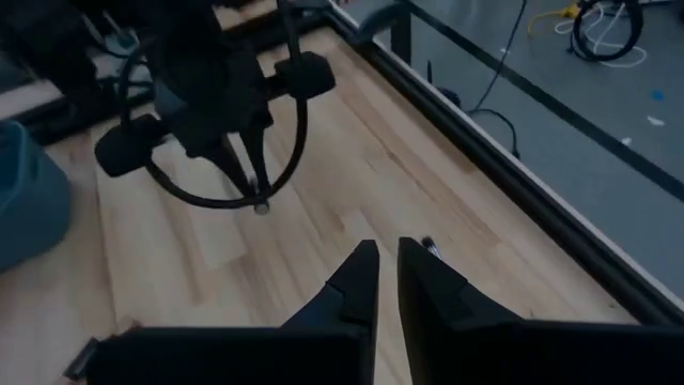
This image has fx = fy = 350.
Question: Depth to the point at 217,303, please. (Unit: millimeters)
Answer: Around 322 millimeters.

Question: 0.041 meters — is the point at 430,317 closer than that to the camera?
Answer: no

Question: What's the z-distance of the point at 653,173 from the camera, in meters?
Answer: The camera is 1.253 meters from the point at 653,173.

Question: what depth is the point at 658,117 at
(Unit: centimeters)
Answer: The depth is 139.7 centimeters.

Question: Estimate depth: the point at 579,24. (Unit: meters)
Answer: Estimated at 1.648 meters.

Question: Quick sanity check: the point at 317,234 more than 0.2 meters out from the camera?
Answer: yes

